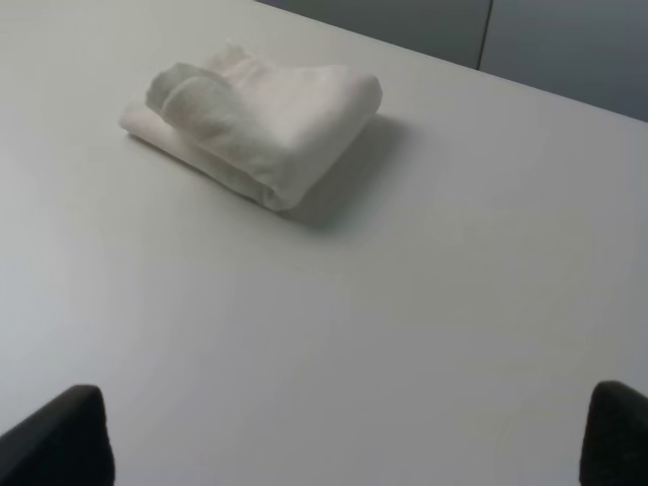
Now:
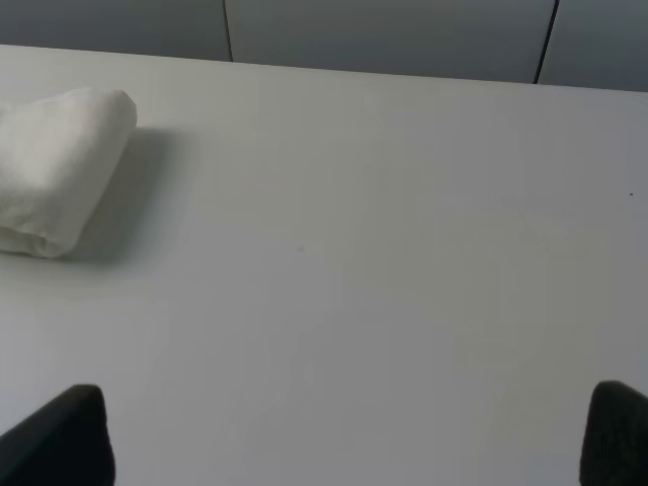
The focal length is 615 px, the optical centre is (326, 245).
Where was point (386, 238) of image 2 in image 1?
[598, 290]
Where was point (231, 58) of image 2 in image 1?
[478, 68]
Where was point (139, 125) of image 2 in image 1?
[379, 111]
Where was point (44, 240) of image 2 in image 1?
[272, 193]
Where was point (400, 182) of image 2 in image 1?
[630, 238]
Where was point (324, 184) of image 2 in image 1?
[545, 216]
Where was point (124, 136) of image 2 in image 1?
[364, 118]
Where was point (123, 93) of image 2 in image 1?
[375, 79]
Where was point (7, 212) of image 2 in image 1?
[252, 159]
